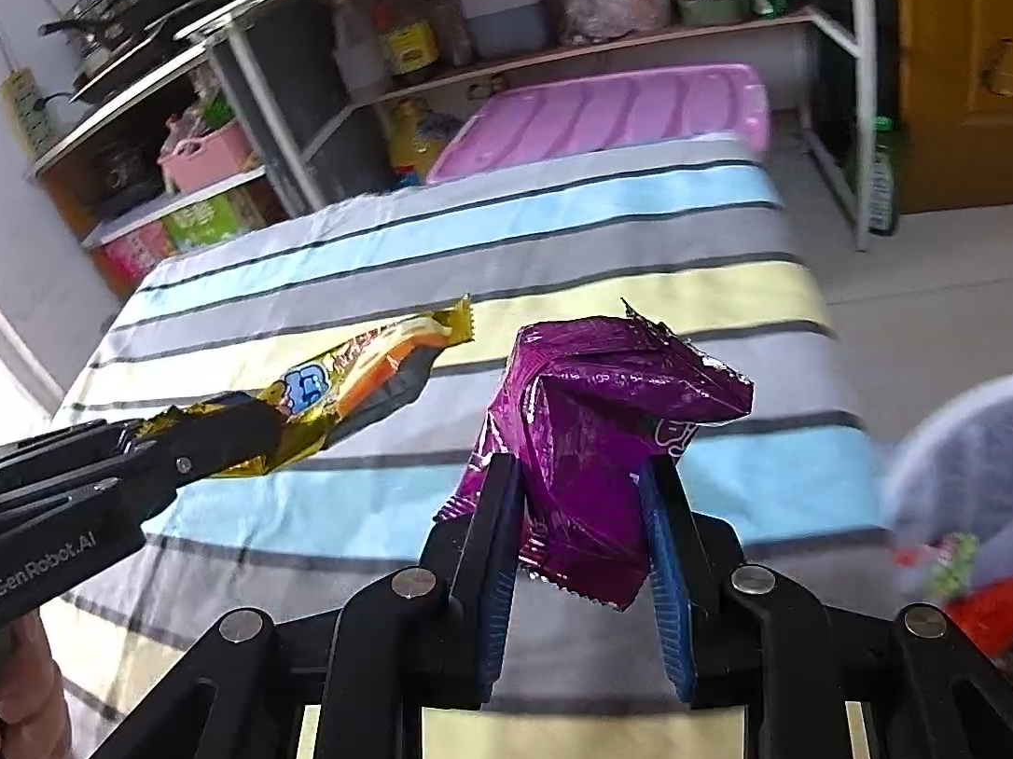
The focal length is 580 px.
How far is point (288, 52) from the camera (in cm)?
90.8
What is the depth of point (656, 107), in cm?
87.8
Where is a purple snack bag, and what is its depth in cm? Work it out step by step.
Location: (597, 395)
Edges: (526, 565), (660, 324)
Apparent span = √((660 - 526)² + (565 - 324)²) = 276 px
Physical span ≈ 6.0 cm
Depth = focal length · physical span / apparent span = 580 · 6.0 / 276 = 12.6 cm
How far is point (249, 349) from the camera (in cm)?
33.5
